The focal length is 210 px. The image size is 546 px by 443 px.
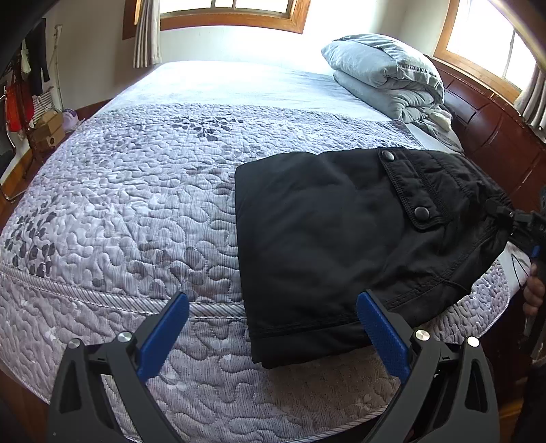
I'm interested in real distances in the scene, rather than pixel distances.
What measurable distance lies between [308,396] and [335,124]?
0.580 m

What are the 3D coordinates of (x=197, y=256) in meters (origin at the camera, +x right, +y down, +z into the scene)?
(-0.076, 0.025, 0.202)

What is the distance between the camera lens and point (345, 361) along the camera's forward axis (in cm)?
15.7

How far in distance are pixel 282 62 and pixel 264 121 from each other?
1530 mm

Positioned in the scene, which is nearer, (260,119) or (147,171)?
(147,171)

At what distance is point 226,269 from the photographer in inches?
7.93

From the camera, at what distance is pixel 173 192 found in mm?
252

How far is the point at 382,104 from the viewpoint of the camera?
0.760m

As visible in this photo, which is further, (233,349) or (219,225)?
(219,225)

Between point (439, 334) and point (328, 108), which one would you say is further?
point (328, 108)

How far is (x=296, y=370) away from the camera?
150 millimetres

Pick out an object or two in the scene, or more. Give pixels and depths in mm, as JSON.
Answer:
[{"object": "bed", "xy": [137, 191], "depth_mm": 242}]

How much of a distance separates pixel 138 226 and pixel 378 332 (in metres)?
0.247

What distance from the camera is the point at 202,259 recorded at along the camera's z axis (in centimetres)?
20.2

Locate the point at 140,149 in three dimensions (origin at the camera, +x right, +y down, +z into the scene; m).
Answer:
(-0.243, -0.150, 0.309)

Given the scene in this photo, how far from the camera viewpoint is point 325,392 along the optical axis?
0.138 metres

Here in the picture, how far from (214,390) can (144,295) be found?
0.357 feet

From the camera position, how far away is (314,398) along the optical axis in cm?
13.4
